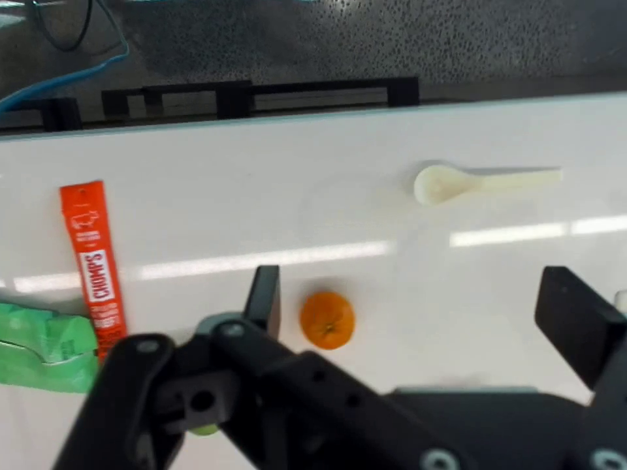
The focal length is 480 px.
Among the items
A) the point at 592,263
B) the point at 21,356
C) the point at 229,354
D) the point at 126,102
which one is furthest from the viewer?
the point at 126,102

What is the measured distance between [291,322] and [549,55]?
3.944 ft

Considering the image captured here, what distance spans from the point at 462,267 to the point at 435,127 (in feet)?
0.460

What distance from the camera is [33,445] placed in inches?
18.63

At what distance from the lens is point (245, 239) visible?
428 mm

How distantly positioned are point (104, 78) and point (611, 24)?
4.361ft

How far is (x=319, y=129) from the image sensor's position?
0.404m

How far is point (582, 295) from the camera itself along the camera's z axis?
0.439 ft

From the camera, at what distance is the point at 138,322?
1.452 ft

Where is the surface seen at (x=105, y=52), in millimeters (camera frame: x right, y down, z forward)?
(-506, -444, 1173)

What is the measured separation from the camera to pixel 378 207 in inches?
17.02

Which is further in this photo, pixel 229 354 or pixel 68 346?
pixel 68 346

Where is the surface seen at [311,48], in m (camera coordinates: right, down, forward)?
(-0.006, -0.471, 1.214)

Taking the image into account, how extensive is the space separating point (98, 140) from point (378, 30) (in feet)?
3.287

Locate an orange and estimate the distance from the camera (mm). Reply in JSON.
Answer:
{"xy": [327, 319], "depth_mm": 439}

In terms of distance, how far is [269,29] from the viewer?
1188mm

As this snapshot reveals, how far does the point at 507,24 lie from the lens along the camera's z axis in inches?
49.36

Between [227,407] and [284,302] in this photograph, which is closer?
[227,407]
